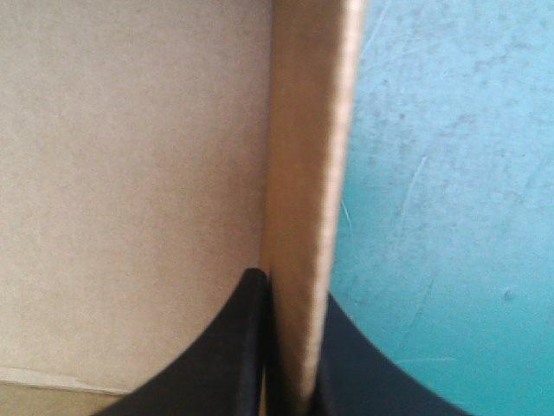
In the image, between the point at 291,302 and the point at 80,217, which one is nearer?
the point at 291,302

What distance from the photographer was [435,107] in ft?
0.53

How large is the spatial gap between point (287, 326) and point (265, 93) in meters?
0.10

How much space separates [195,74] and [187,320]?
10.3 centimetres

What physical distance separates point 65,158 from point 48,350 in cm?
8.8

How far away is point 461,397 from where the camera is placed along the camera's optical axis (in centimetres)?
19.1

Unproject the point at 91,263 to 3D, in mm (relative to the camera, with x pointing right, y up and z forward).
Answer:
(-78, -32, 181)

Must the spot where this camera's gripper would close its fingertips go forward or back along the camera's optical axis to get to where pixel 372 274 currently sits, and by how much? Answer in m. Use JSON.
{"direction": "forward", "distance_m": 0.057}

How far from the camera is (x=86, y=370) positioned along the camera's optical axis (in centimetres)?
19.4

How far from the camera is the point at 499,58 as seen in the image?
0.518 feet

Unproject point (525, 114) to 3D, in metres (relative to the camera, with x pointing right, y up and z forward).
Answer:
(0.094, 0.027, 0.162)

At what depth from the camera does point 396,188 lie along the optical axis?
0.17 metres

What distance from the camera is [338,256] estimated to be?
0.583ft

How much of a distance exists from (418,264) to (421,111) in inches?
2.46

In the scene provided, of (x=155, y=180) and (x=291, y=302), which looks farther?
(x=155, y=180)

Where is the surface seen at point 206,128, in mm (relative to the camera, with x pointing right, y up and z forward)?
(-27, 23, 167)

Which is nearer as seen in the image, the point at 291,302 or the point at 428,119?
the point at 291,302

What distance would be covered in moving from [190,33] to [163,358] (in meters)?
0.14

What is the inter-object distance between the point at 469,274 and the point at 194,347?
0.14 metres

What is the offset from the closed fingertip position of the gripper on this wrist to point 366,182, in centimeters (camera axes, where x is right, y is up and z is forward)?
(3.5, 3.4, 4.8)

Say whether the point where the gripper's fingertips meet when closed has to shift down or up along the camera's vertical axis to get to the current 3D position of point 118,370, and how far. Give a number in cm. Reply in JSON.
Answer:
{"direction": "down", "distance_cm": 4.9}

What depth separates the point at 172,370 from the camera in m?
0.07

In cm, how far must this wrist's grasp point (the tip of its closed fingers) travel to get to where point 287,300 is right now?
3.1

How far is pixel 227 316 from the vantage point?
3.60 inches

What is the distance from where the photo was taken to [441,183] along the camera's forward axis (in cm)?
16.9
